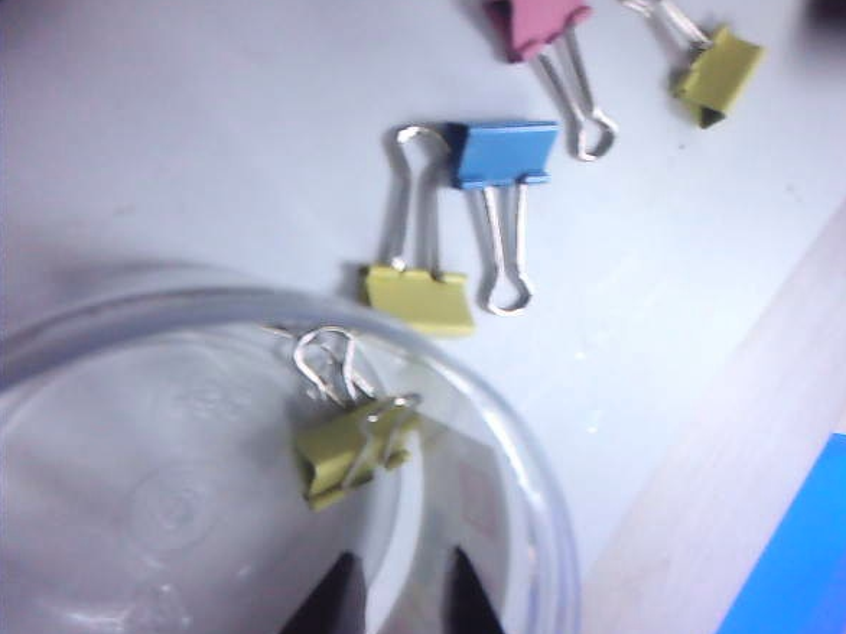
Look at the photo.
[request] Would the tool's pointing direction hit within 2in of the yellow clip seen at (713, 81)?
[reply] no
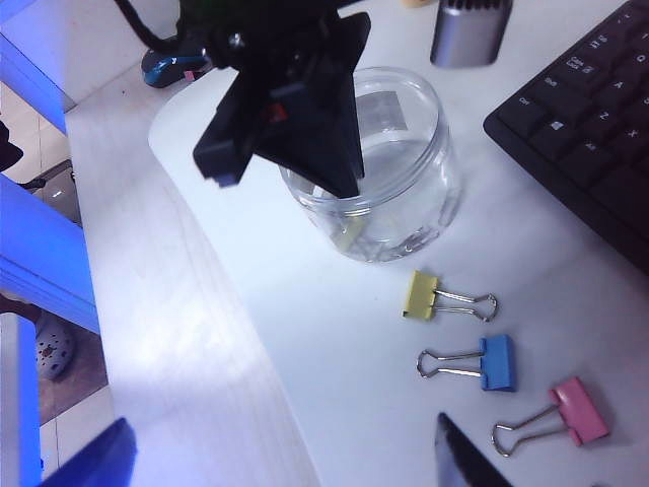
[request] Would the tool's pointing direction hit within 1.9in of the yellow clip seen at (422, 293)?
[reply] no
